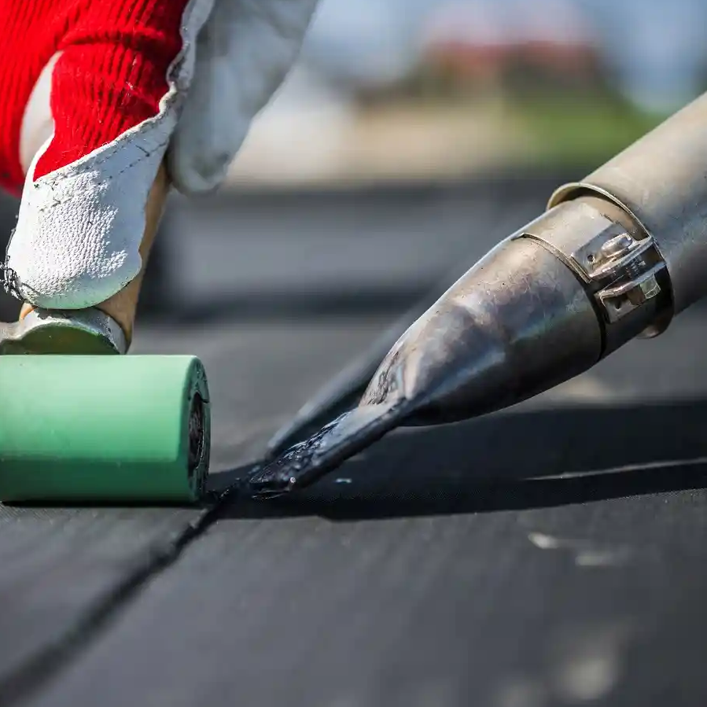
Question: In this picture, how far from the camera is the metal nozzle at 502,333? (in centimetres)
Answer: Its depth is about 30.6 cm.

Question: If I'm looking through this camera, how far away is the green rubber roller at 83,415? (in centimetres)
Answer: The green rubber roller at 83,415 sits about 29.7 cm away.

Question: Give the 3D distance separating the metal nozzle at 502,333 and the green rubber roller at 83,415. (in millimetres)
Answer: The distance is about 75 mm.

